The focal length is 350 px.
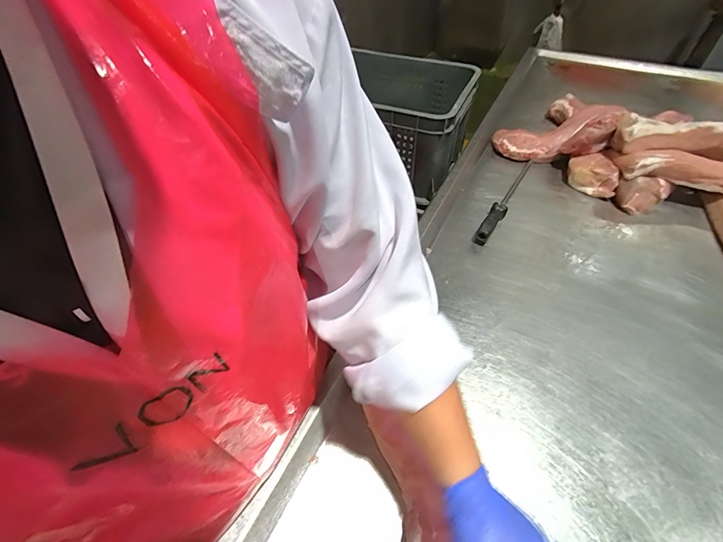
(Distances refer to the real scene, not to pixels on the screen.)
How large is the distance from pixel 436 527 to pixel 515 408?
22.8 centimetres

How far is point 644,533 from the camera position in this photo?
1.430 ft

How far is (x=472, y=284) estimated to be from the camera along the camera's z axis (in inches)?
27.57

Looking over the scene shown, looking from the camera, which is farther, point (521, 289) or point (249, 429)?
point (521, 289)

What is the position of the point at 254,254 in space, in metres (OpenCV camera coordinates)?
(-0.071, -0.011, 0.236)

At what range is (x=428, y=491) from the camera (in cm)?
41.3

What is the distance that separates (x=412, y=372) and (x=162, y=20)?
0.299m

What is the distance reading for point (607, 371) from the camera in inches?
22.82

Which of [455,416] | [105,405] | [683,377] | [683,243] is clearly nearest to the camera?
[105,405]

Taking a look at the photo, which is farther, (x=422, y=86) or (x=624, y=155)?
(x=422, y=86)

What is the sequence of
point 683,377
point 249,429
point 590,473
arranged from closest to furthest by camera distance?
point 249,429
point 590,473
point 683,377

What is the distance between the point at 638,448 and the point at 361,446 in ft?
1.277

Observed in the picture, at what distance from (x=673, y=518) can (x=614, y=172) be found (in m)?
0.739

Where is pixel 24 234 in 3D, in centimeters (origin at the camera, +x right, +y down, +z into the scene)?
(-14.1, -1.5, 14.9)

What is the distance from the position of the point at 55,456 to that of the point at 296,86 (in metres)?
0.231

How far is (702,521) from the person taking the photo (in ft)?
1.445

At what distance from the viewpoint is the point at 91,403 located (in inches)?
7.33

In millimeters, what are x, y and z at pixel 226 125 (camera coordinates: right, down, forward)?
(-75, -81, 197)

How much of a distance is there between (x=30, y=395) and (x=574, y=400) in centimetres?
62.9

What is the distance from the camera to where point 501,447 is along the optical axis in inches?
19.73

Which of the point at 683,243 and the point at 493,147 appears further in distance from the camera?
the point at 493,147

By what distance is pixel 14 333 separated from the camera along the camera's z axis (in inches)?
6.20

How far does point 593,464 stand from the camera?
488mm
